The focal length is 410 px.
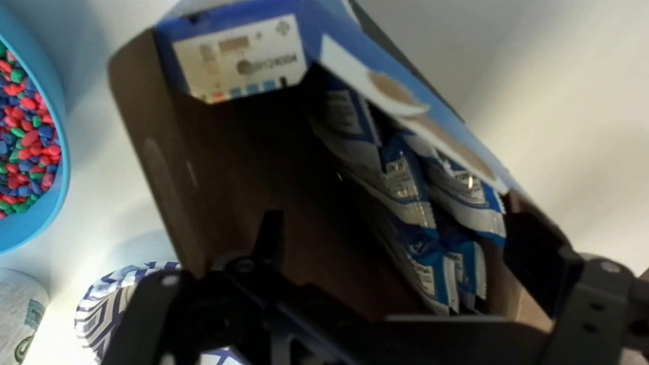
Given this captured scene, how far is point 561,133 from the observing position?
29.5 cm

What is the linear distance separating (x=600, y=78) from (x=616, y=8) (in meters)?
0.04

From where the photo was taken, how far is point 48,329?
371 millimetres

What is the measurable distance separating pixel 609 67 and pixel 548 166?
0.08m

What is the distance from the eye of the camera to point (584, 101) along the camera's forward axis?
0.927 ft

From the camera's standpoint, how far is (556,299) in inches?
5.11

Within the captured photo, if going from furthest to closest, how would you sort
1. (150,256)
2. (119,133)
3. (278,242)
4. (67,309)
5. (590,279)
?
1. (67,309)
2. (150,256)
3. (119,133)
4. (278,242)
5. (590,279)

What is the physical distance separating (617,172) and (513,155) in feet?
0.29

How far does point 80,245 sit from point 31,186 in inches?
3.88

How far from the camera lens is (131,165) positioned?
0.929 feet

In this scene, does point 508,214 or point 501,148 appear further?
point 501,148

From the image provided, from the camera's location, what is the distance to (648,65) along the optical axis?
0.891 ft

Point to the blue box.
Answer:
(247, 53)

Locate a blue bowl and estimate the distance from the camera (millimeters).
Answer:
(6, 234), 238 millimeters

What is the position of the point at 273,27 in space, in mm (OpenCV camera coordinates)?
(-12, -36, 94)

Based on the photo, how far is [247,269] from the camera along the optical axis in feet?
0.37

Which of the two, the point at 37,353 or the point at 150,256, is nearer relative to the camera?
the point at 150,256

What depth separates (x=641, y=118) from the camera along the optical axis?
29.3 cm

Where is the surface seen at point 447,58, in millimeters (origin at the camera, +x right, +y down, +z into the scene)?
(76, -77, 259)
